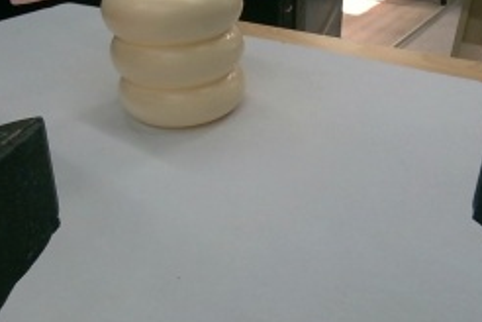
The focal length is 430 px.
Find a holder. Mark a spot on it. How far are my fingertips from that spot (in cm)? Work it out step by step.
Where the fingertips would meet: pixel (268, 164), depth ≈ 11.2 cm
Holder: pixel (175, 46), depth ≈ 28.9 cm
Ahead = object depth - fingertip depth = 28.9 - 11.2 = 17.7 cm
Right of the fingertips ≈ -4.9 cm
Down from the fingertips ≈ -7.0 cm
Distance = √(ahead² + right² + down²) = √(17.7² + (-4.9)² + (-7.0)²) = 19.7 cm
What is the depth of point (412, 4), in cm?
297.7
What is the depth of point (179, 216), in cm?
24.2
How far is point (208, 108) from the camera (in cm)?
31.5
